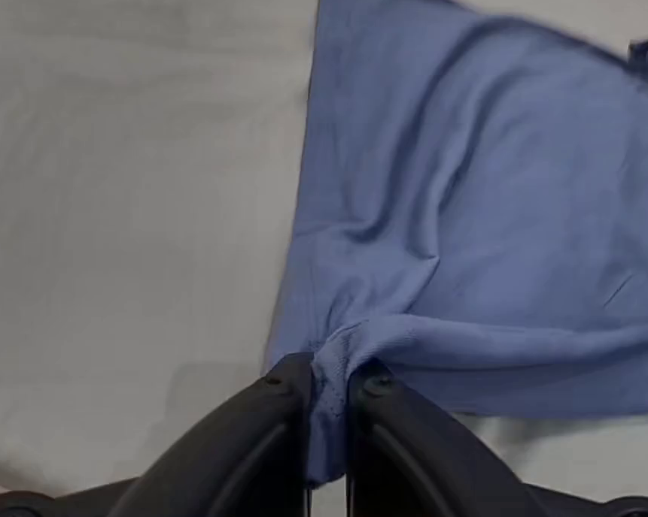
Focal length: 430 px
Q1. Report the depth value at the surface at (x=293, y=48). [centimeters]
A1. 32.4 cm

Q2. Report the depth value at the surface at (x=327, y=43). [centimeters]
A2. 32.9 cm

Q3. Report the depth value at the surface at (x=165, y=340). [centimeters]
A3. 19.8 cm

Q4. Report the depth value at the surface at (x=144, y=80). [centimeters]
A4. 27.8 cm

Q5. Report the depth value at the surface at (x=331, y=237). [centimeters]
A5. 23.8 cm

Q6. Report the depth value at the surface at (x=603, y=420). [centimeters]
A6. 19.7 cm

